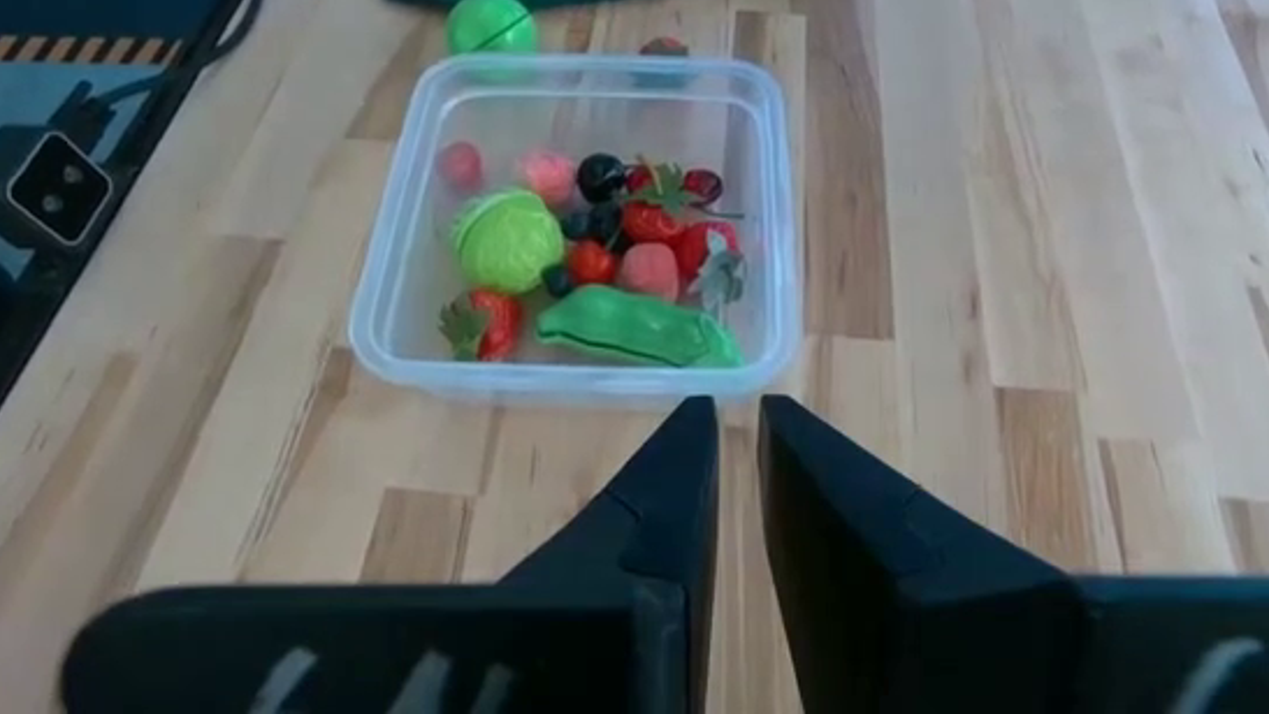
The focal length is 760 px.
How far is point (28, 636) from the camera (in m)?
0.289
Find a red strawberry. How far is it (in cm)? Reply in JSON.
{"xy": [483, 316], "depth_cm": 33.4}
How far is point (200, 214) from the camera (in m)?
0.391
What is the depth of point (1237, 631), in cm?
3.6
